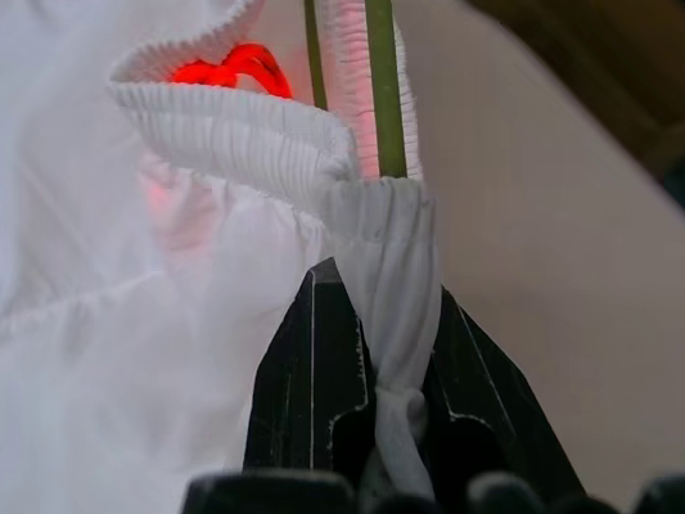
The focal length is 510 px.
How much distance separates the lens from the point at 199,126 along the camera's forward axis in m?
0.110

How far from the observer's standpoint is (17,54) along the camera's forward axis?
0.274 metres

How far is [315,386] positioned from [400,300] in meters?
0.015

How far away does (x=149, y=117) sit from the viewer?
117mm

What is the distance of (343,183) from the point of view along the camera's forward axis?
68 mm

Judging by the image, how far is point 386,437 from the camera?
61 mm

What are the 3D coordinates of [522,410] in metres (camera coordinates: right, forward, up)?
(0.022, 0.062, -0.019)

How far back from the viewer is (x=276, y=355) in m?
0.066

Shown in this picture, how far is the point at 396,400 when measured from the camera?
6.2 cm

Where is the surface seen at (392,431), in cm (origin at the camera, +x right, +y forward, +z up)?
(0.6, 6.1, -2.1)

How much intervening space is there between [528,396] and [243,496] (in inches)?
1.44

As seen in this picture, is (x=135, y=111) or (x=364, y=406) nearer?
(x=364, y=406)

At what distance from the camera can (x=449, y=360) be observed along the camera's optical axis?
0.213ft

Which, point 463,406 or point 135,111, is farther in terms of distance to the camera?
point 135,111

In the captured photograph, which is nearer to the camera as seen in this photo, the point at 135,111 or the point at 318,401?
the point at 318,401

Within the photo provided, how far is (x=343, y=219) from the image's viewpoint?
6.8 cm

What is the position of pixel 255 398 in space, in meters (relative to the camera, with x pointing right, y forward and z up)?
(-0.011, 0.063, -0.018)

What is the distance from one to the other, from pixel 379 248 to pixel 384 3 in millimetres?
43

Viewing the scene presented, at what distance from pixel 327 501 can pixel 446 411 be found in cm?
1.8

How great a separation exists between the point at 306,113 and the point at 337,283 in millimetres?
33
